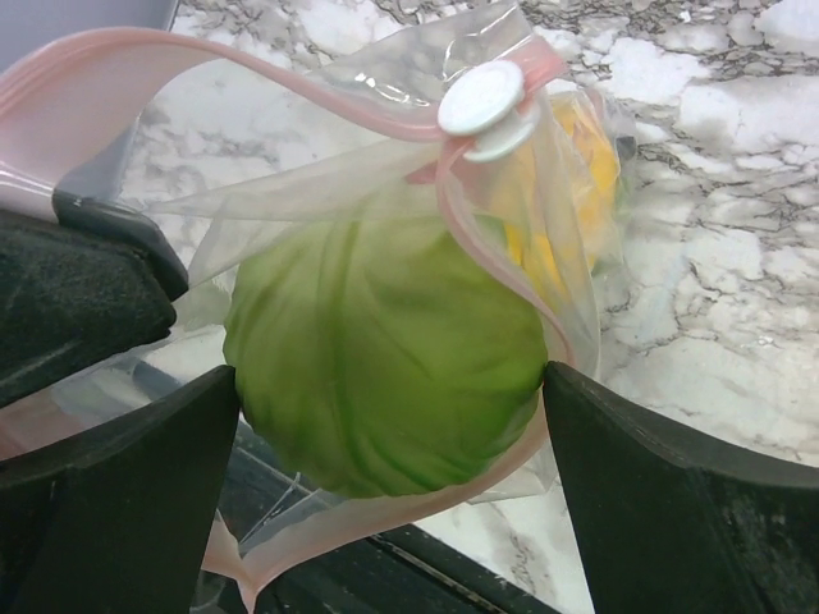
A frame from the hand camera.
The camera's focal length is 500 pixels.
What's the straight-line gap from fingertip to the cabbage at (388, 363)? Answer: about 1.1 in
